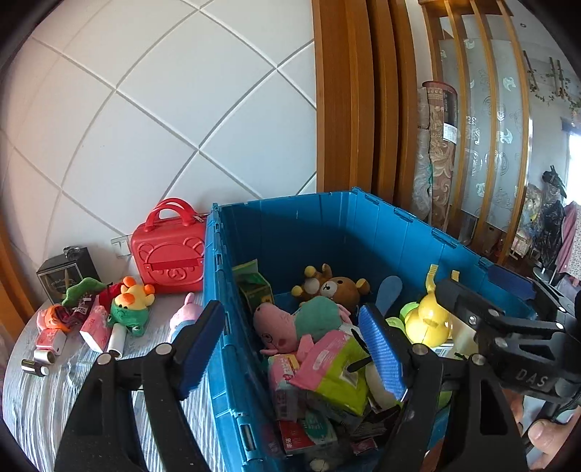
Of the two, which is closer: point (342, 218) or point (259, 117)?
point (342, 218)

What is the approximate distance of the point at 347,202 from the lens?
0.626 m

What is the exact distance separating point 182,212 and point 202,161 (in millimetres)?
229

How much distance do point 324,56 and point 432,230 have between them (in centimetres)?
68.9

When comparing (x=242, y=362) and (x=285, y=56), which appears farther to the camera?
(x=285, y=56)

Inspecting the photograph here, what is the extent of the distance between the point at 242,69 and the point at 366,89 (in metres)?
0.458

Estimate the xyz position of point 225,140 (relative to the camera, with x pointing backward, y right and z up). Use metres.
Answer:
(-0.702, -0.226, 0.368)

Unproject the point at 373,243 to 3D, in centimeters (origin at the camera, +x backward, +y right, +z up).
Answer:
(-54.2, 21.5, 0.5)

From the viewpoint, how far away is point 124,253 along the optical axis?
700 mm

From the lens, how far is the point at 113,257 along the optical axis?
68.9cm

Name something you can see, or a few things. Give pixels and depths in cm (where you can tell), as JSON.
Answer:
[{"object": "blue crate", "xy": [327, 218], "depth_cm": 62.9}, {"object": "red bear case", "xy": [169, 251], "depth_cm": 58.7}, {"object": "yellow duck toy", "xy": [429, 320]}, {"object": "striped tablecloth", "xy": [44, 399]}, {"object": "black box", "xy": [67, 272]}]

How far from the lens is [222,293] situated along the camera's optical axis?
0.229 metres

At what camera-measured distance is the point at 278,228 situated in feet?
1.940

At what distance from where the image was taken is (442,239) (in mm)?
344

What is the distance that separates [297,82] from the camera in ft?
2.261

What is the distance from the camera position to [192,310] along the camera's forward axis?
0.510 metres

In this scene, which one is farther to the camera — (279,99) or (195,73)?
(279,99)

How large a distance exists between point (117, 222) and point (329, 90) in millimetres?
908
